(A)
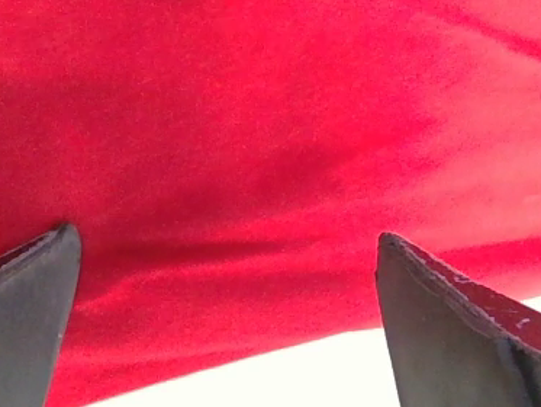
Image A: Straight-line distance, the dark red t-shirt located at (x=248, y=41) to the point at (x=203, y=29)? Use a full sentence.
Measured in 3D, the distance from the dark red t-shirt located at (x=248, y=41) to the point at (x=203, y=29) is 1.2 cm.

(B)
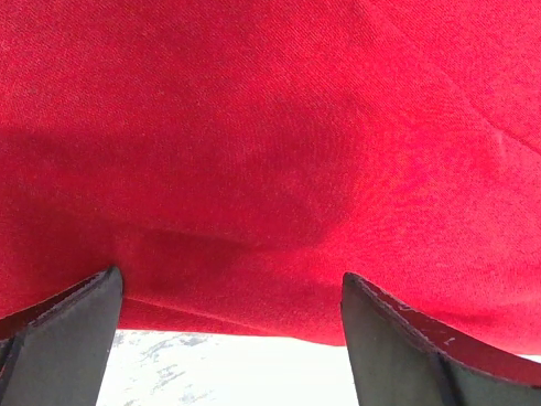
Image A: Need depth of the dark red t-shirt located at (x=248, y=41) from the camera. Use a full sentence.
The dark red t-shirt located at (x=248, y=41) appears at a camera distance of 14.1 cm.

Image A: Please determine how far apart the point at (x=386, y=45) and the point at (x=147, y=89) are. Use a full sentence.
Measured in 3D, the distance from the point at (x=386, y=45) to the point at (x=147, y=89) is 6.6 cm.

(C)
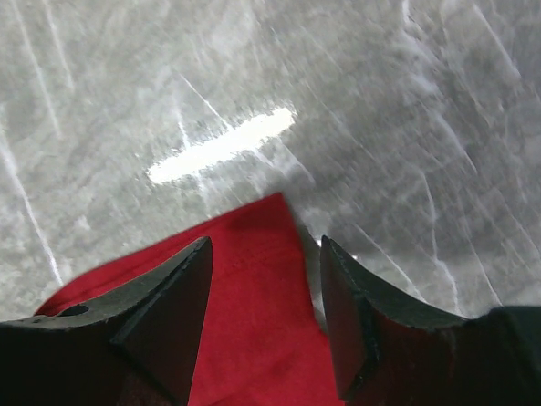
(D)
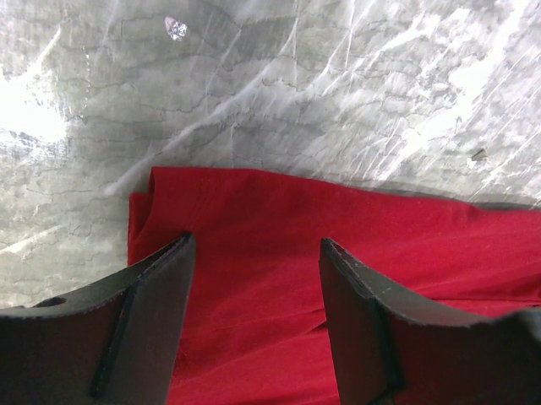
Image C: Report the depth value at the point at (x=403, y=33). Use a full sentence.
The camera sees the point at (x=403, y=33) at a depth of 11.6 cm.

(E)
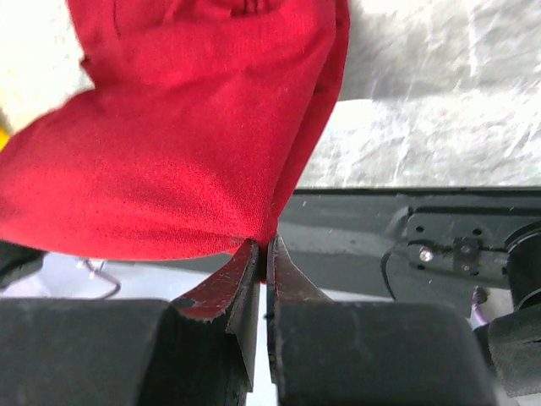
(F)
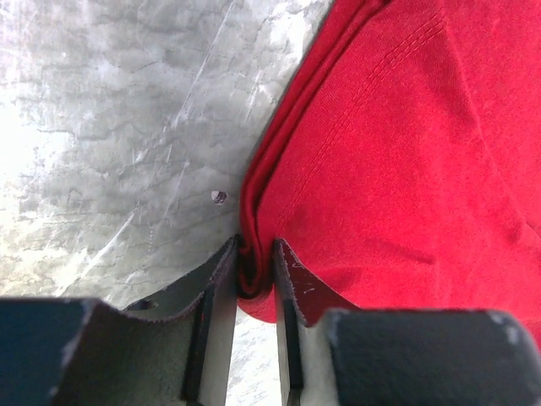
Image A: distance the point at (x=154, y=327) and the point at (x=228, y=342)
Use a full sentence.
The vector from the point at (x=154, y=327) to the point at (x=228, y=342) has a length of 2.6 cm.

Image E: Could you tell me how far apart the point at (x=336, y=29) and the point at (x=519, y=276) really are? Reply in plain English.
Straight-line distance, the point at (x=336, y=29) to the point at (x=519, y=276): 19.6 cm.

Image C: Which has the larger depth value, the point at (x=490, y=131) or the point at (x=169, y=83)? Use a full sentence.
Between the point at (x=490, y=131) and the point at (x=169, y=83), the object deeper in the scene is the point at (x=169, y=83).

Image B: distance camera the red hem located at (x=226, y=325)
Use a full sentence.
The distance from the camera to the red hem located at (x=226, y=325) is 17.9 cm.

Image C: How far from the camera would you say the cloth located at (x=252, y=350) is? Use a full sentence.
The camera depth at the cloth located at (x=252, y=350) is 17.8 cm.

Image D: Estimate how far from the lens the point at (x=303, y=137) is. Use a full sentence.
Along the camera's viewing axis, the point at (x=303, y=137) is 14.6 cm out.

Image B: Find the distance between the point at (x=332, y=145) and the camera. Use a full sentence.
By my estimate, the point at (x=332, y=145) is 16.3 cm from the camera.

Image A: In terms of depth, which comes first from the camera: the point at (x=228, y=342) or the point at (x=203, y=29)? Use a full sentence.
In the comparison between the point at (x=228, y=342) and the point at (x=203, y=29), the closer to the camera is the point at (x=203, y=29).

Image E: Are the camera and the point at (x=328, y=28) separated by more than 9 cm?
yes

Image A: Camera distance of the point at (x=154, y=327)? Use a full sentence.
Along the camera's viewing axis, the point at (x=154, y=327) is 16.6 cm out.

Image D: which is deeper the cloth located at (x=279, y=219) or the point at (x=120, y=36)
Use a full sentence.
Seen from the camera, of the cloth located at (x=279, y=219) and the point at (x=120, y=36) the further one is the cloth located at (x=279, y=219).

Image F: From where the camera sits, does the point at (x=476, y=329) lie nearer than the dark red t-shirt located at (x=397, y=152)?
yes

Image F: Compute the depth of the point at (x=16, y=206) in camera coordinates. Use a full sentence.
The point at (x=16, y=206) has a depth from the camera of 10.6 cm.

